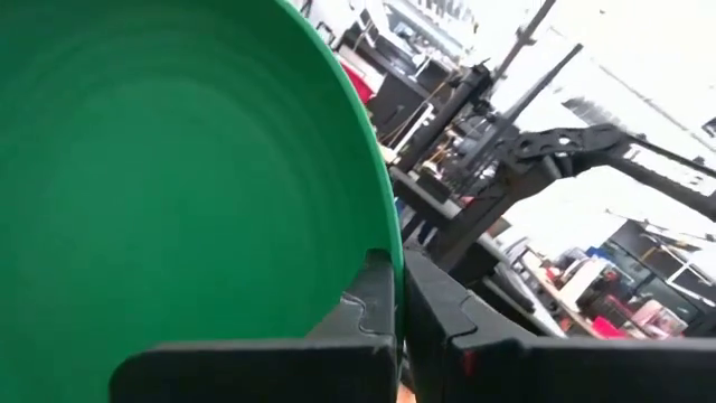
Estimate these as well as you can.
Query: Tell me which of the spot at (450, 211) and the spot at (606, 336) sits nearer to the lens.
Result: The spot at (450, 211)
Query: the spot at (46, 252) vs the spot at (377, 287), which is further away
Result: The spot at (46, 252)
Query: From the camera, how far is the spot at (332, 300) in inches?
Result: 5.1in
Query: For this image, is the spot at (298, 329) less than 3in away from the camera? Return a boolean.
Result: False
Query: How far back from the lens is the spot at (113, 329) in inches?
Result: 5.4in
